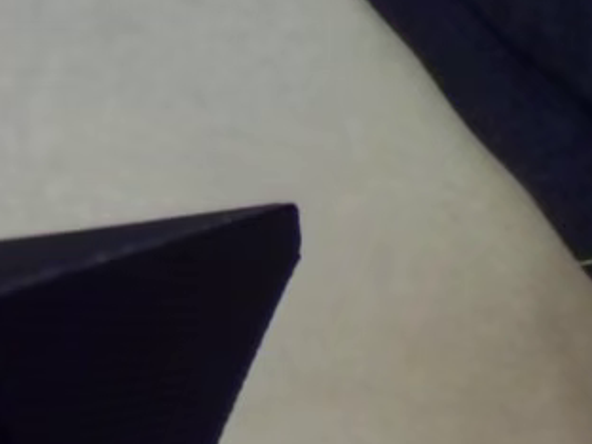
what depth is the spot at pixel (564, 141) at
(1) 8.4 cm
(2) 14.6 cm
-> 2
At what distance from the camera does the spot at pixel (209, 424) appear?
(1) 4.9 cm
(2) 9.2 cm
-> 2
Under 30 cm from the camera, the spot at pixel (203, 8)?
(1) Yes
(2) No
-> 1
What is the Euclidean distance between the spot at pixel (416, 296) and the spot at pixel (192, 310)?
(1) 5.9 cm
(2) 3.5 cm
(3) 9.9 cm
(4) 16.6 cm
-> 3
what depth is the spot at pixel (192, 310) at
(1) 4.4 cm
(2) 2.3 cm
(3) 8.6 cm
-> 3
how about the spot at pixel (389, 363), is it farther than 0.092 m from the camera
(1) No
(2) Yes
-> 2
